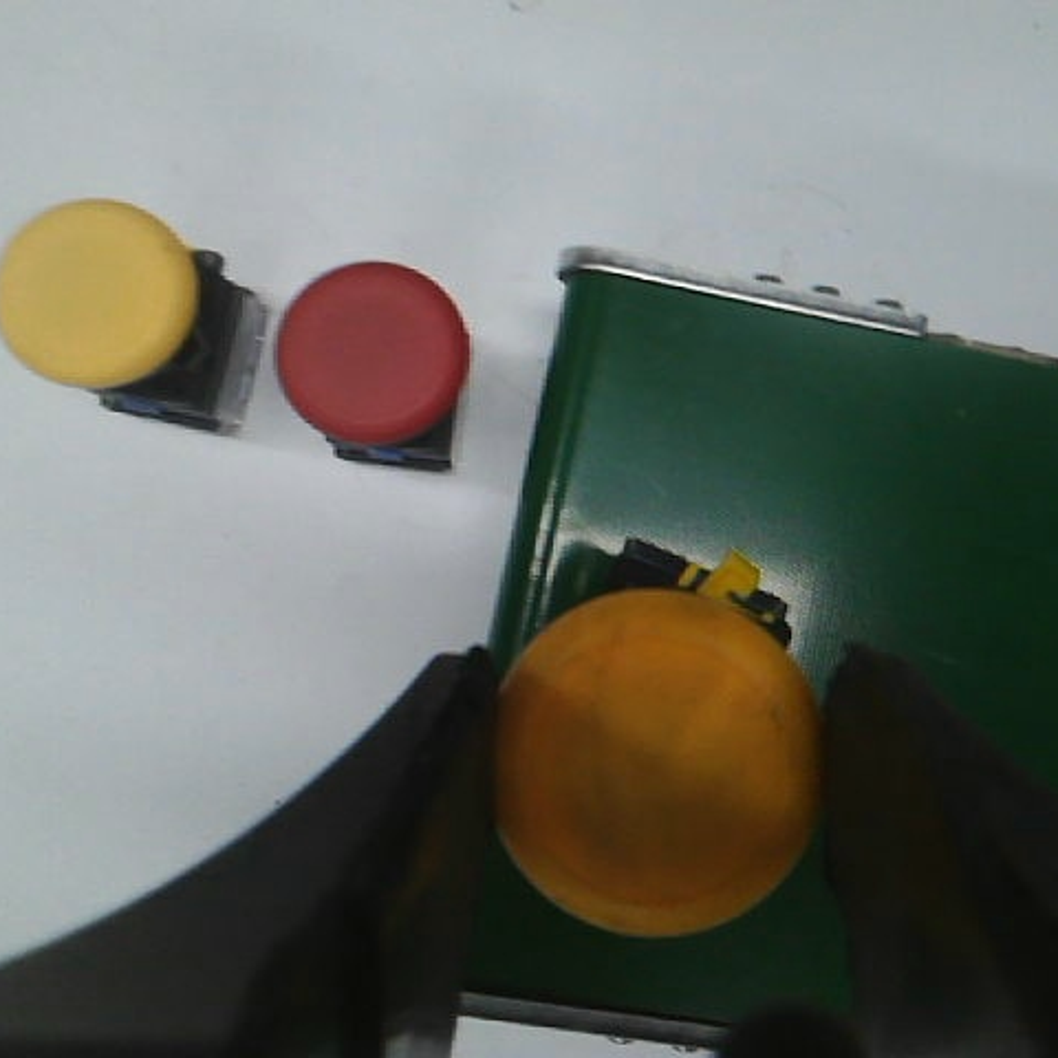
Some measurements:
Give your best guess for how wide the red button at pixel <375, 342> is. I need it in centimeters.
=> Around 3.8 cm across.
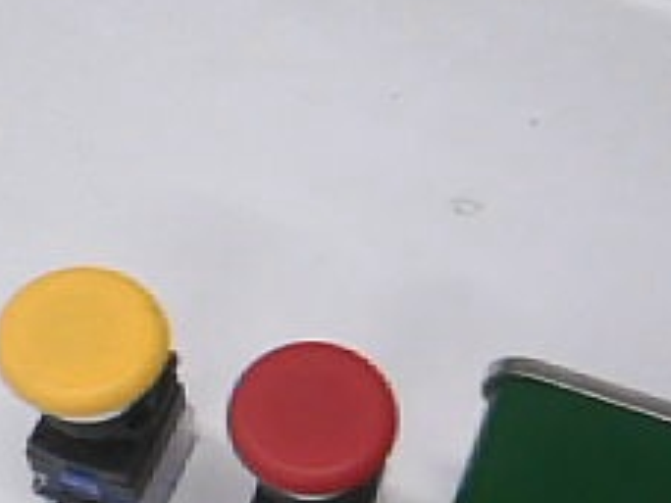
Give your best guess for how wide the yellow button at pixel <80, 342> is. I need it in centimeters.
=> Around 3.7 cm across.
